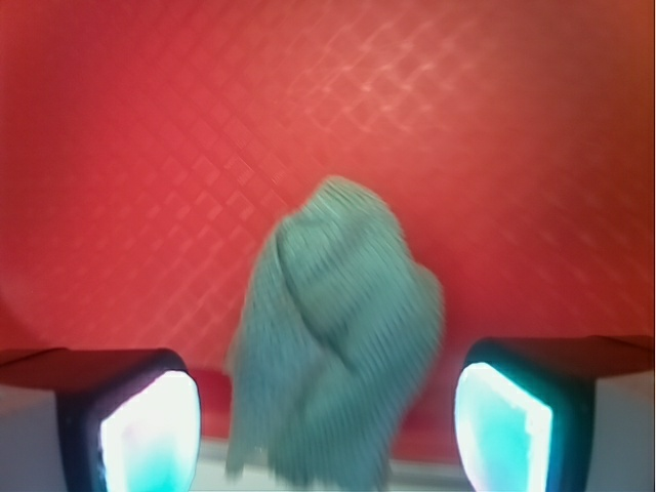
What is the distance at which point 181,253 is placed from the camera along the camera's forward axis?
0.138 m

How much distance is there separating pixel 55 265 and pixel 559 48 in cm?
21.9

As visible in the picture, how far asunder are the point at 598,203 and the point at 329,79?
0.102 metres

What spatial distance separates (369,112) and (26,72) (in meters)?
0.150

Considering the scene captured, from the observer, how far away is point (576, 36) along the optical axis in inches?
3.92

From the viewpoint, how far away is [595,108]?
0.337ft

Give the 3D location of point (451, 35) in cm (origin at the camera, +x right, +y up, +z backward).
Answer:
(4.7, 7.2, -10.7)

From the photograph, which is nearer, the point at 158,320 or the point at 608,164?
the point at 608,164

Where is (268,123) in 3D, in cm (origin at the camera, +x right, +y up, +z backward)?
(-1.6, 4.6, -12.2)

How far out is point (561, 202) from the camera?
110mm

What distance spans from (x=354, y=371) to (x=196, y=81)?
11.9 centimetres

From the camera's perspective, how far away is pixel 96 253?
145 millimetres

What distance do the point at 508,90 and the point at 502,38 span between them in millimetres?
17

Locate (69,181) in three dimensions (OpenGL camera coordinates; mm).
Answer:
(-105, 30, -140)

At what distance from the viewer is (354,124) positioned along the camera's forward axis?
118 mm

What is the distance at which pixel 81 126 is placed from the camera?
0.134 meters

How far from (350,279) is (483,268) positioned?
4.9cm

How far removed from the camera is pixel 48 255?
150mm

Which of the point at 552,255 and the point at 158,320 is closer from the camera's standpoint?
the point at 552,255

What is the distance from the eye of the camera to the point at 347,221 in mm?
116
